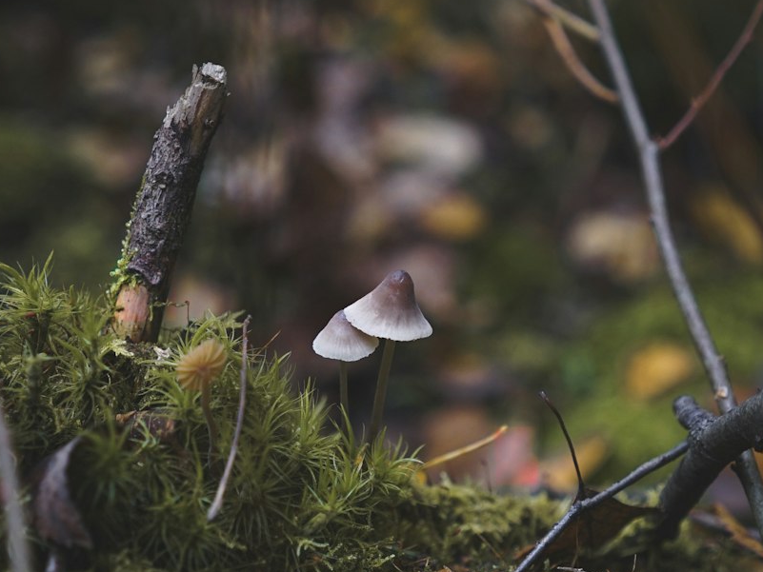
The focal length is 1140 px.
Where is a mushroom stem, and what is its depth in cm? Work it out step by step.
Pixel: (382, 389)
Edges: (373, 438), (390, 342)
Span in the image = √((390 - 373)² + (438 - 342)²) = 97 px
True span ≈ 2.4 cm
Depth = focal length × true span / span in the image = 1140 × 2.4 / 97 = 28.2 cm
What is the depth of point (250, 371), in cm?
25.4
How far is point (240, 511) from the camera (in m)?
0.242
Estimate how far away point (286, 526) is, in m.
0.247
